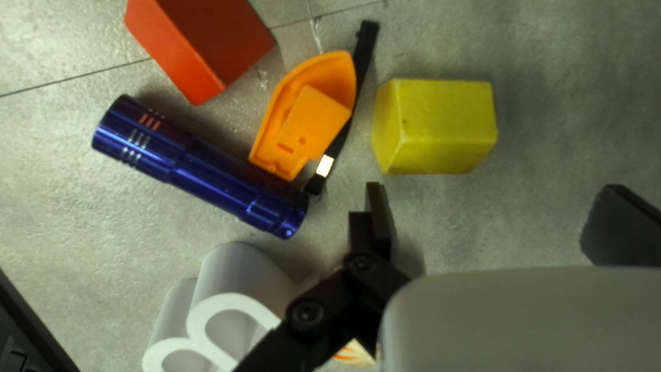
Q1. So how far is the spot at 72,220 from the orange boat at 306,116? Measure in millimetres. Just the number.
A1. 125

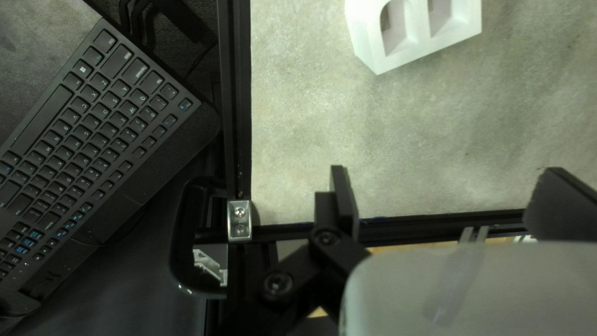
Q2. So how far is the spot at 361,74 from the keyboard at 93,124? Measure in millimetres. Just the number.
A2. 320

